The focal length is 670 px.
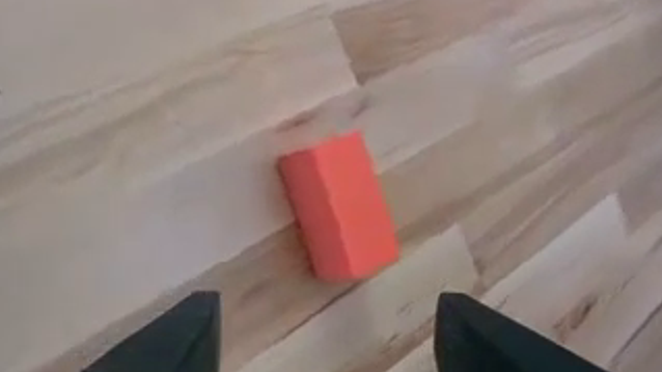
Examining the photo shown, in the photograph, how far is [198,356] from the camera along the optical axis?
82mm

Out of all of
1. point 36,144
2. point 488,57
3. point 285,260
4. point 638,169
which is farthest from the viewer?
point 638,169

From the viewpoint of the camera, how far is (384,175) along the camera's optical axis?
1.142 ft

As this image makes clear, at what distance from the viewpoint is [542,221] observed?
418 millimetres

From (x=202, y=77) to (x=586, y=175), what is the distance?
0.895ft

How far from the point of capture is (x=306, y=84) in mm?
325

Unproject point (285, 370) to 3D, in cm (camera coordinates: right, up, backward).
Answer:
(-2.1, -8.3, -29.9)

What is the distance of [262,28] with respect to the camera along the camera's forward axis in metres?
0.314

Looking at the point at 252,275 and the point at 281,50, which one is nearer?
the point at 252,275

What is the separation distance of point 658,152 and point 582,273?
130 millimetres

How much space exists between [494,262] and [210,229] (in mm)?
178

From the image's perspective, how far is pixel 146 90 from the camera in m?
0.276

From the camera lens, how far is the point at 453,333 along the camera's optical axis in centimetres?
9.9

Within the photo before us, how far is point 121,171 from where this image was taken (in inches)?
10.48

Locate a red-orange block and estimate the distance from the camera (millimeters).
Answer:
(339, 204), 292 millimeters

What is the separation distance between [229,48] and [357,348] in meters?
0.153

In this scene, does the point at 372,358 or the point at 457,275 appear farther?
the point at 457,275

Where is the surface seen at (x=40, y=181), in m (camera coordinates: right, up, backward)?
(-0.110, 0.002, -0.247)
